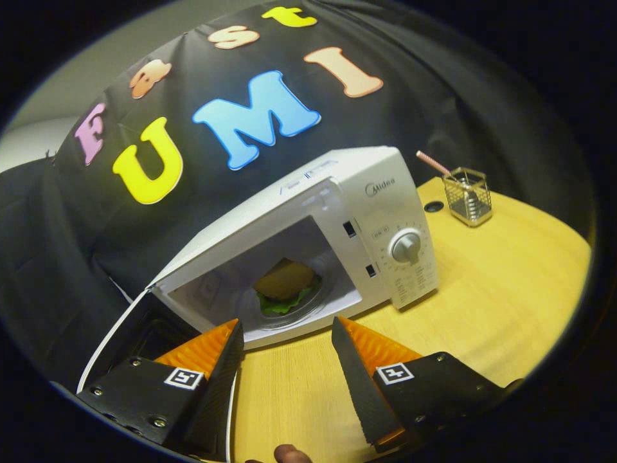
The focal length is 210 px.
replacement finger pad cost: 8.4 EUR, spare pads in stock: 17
Question: Depth estimate for the food seen at (285, 286), please. Give it in centimeters. Answer in a sentence.
Answer: Seen from the camera, the food seen at (285, 286) lies at a depth of 37.3 cm.

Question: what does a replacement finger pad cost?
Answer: A replacement finger pad costs 8.4 EUR.

Question: Looking at this photo, what's the depth of pixel (152, 177) (centimeters)? Answer in a sentence.
Answer: In this image, the depth of pixel (152, 177) is roughly 56.7 cm.

Question: Which is nearest the camera out of pixel (456, 225) and pixel (268, 382)? Answer in a sentence.
Answer: Of pixel (456, 225) and pixel (268, 382), the one in front from the camera's view is pixel (268, 382).

Question: As seen in the photo, which lies farther from the camera: pixel (412, 190) or pixel (314, 289)? Answer in a sentence.
Answer: From the camera's viewpoint, the farther of pixel (412, 190) and pixel (314, 289) is pixel (314, 289).

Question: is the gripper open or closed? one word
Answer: Open

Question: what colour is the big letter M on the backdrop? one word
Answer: Blue

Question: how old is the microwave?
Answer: Can't tell the microwave's age from the photo.

